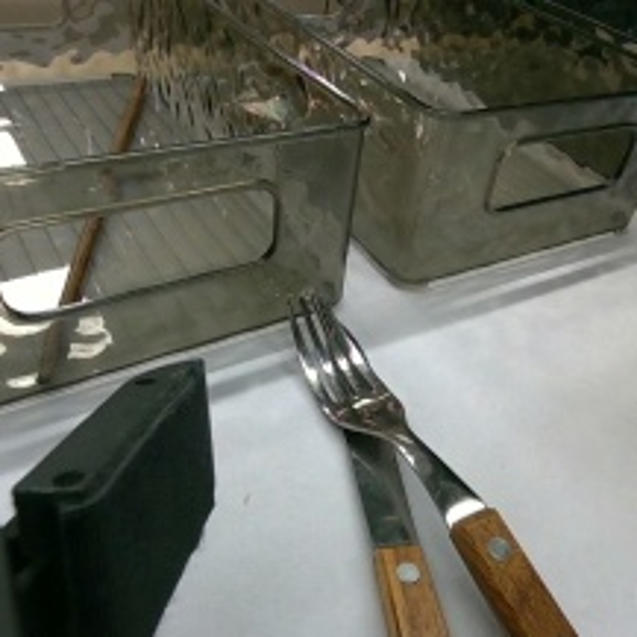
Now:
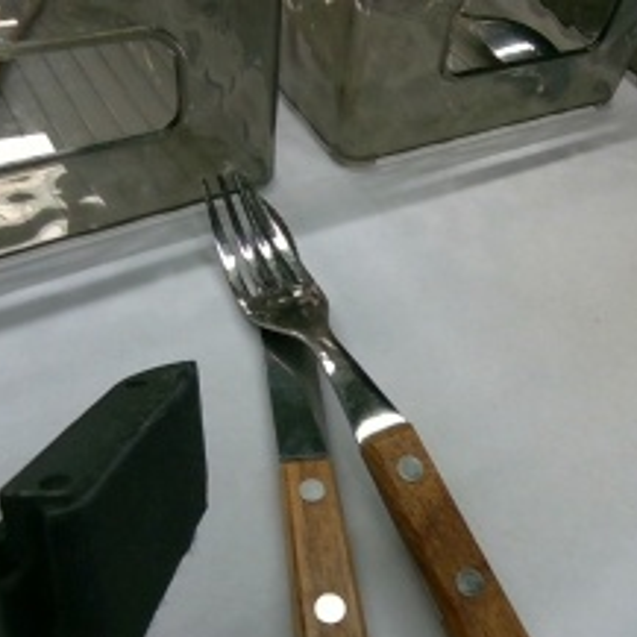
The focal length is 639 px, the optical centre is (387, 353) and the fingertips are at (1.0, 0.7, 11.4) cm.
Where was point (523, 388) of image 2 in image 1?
[584, 480]
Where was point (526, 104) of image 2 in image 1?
[555, 232]
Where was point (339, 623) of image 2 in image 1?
out of view
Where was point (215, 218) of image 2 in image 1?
[298, 334]
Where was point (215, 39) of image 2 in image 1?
[305, 188]
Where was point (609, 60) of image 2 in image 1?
[624, 193]
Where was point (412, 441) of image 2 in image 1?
[498, 524]
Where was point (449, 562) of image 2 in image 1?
[543, 634]
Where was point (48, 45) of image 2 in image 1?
[176, 197]
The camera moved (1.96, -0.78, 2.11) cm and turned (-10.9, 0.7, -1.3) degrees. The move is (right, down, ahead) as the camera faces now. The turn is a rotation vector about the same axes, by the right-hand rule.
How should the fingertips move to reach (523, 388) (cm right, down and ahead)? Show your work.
In image 1: (584, 480)
Lens distortion: small
Without the rotation = (584, 480) rotated by (10.9, -0.7, 1.3) degrees = (570, 361)
Shift in x = 570 - 523 = 47 px
Pixels from centre = 570 - 387 = 183 px
Depth = (focal length · move right - pixels from centre · move ahead) / shift = (639 · 1.96 - 183 · 2.11) / 47 = (1252.44 - 386.13) / 47 = 866.31 / 47 = 18.4 cm
Right of the camera = (x - centre x) · depth / focal length = (523 - 387) · 18.4 / 639 = 3.9 cm
Down from the camera = (y - centre y) · depth / focal length = (388 - 353) · 18.4 / 639 = 1.0 cm
From the fingertips = (right, down, depth) - fingertips = (3.9, 1.0, 18.4) - (1.0, 0.7, 11.4) = (2.9, 0.3, 7.0) cm
Is that point where the fingertips would close? no
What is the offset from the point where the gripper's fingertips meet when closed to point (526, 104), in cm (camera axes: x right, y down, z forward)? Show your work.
In image 1: (555, 232)
Lens distortion: small
Without the rotation = (555, 232) rotated by (10.9, -0.7, 1.3) degrees = (560, 104)
Shift in x = 560 - 526 = 34 px
Pixels from centre = 560 - 387 = 173 px
Depth = (focal length · move right - pixels from centre · move ahead) / shift = (639 · 1.96 - 173 · 2.11) / 34 = (1252.44 - 365.03) / 34 = 887.41 / 34 = 26.1 cm
Right of the camera = (x - centre x) · depth / focal length = (526 - 387) · 26.1 / 639 = 5.7 cm
Down from the camera = (y - centre y) · depth / focal length = (104 - 353) · 26.1 / 639 = -10.2 cm
From the fingertips = (right, down, depth) - fingertips = (5.7, -10.2, 26.1) - (1.0, 0.7, 11.4) = (4.7, -10.9, 14.7) cm
Is that point where the fingertips would close? no
